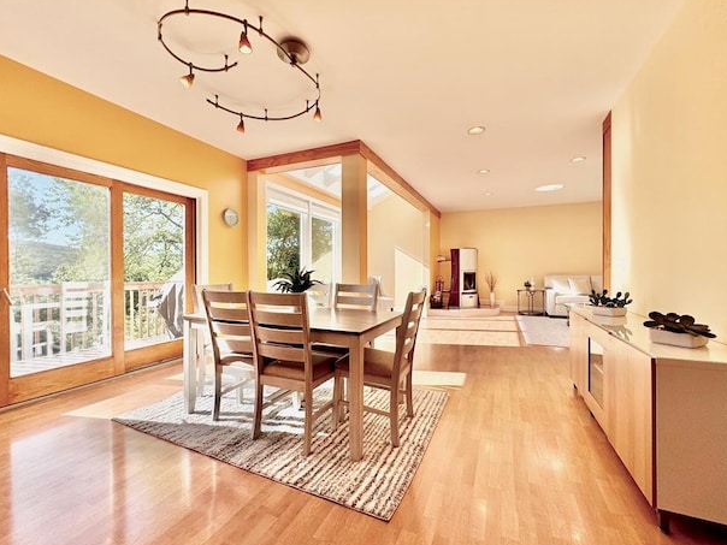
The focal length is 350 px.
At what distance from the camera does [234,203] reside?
4597mm

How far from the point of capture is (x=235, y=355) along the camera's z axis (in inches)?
93.7

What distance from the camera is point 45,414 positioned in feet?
8.24

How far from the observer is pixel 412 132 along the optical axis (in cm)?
383

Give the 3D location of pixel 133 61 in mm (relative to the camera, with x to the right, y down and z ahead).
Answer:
(-1692, -1545, 2569)

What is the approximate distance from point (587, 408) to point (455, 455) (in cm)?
126

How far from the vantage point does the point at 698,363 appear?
1.30m

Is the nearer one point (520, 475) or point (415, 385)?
point (520, 475)

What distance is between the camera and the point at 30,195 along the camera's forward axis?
276 cm

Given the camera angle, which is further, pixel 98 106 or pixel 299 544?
pixel 98 106

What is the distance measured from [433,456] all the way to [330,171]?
18.0ft

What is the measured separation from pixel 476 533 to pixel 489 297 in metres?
7.94

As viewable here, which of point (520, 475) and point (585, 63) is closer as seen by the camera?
point (520, 475)

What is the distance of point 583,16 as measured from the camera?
6.77ft

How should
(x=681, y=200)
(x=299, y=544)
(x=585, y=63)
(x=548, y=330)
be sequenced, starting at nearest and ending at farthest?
(x=299, y=544), (x=681, y=200), (x=585, y=63), (x=548, y=330)

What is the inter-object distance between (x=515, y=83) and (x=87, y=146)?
12.0 feet

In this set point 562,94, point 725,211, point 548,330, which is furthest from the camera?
point 548,330

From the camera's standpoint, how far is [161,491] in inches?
64.5

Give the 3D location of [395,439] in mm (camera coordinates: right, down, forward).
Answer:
(188, 983, 2037)

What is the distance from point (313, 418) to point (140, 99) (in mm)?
3148

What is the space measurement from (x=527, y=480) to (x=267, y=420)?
5.34 ft

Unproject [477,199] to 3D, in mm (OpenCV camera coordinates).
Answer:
(2437, -1570, 7453)

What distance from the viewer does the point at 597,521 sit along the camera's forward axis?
4.67 ft
